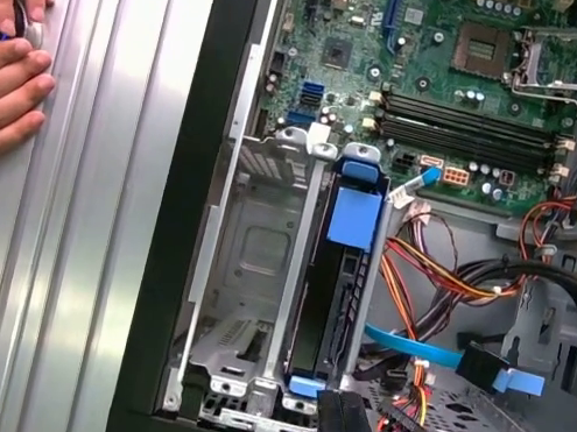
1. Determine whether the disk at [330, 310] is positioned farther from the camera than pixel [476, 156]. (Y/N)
N
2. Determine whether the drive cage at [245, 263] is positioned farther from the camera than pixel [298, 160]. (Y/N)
Y
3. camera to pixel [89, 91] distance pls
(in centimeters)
Roughly 39.6 centimeters
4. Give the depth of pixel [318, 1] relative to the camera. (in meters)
Roughly 0.370 meters
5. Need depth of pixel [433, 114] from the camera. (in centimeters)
Roughly 35.8 centimeters
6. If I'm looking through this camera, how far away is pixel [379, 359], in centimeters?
Roughly 30.6 centimeters
